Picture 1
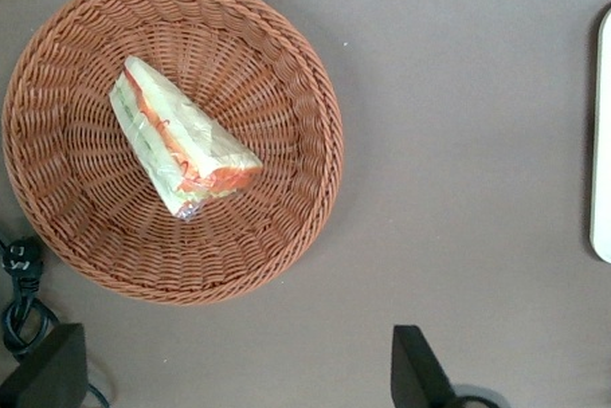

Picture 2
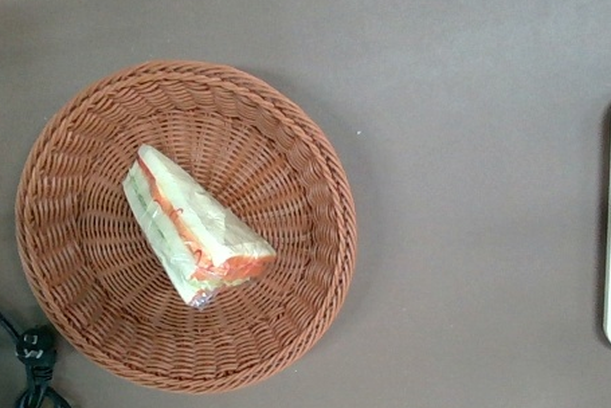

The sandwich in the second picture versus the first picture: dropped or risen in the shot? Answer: dropped
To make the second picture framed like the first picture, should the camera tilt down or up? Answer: down
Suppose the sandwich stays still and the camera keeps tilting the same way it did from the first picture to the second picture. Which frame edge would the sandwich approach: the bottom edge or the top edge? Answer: the bottom edge
